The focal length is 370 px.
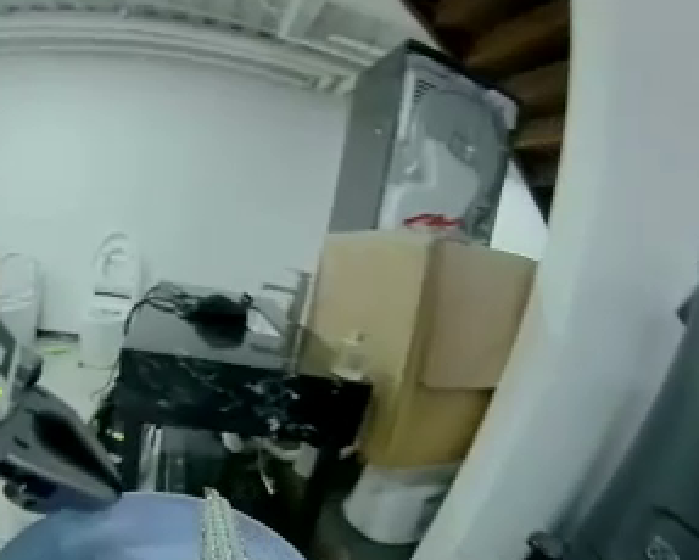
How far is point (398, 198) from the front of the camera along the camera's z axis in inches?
57.81

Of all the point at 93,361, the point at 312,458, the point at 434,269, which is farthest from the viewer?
the point at 93,361

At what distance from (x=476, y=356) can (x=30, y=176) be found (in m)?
3.083

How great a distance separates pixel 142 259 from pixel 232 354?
2.336 metres

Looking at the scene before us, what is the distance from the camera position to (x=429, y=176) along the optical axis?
151.0 centimetres

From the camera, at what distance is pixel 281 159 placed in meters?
3.033

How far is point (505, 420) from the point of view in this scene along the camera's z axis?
685 millimetres

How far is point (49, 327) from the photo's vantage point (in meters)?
2.223

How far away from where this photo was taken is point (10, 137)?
6.736 feet

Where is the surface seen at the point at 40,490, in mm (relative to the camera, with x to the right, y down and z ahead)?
(-204, 134, 159)

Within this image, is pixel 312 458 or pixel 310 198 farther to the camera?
pixel 310 198

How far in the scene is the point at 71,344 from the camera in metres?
2.255

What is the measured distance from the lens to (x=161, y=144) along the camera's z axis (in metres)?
2.610

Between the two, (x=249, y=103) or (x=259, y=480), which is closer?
(x=259, y=480)

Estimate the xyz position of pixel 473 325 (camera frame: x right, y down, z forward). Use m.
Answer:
(0.228, 0.075, 0.692)

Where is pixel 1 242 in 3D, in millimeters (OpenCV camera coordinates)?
(-2526, -474, 2030)

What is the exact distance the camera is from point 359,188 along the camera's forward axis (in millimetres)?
1627

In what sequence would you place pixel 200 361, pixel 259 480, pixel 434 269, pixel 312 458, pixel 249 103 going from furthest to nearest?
pixel 249 103
pixel 312 458
pixel 259 480
pixel 434 269
pixel 200 361

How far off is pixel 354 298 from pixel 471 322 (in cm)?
30.0

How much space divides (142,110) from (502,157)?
2451mm

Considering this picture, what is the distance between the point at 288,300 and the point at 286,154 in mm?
2200

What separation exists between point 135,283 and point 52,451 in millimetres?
2723

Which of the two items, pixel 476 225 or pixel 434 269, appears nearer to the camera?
pixel 434 269
